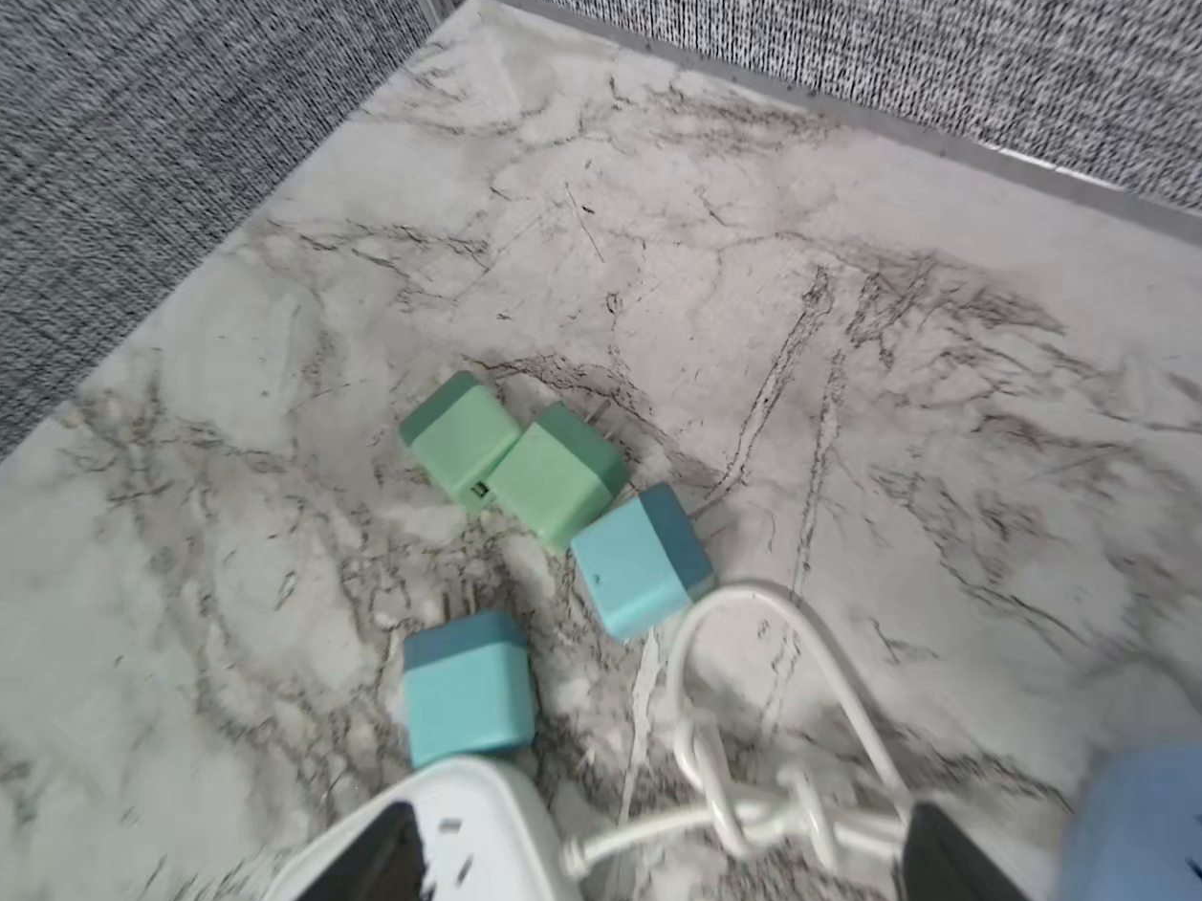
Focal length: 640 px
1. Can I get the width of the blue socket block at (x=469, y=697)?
1.8 inches.
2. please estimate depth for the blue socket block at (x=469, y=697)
9.2 inches.
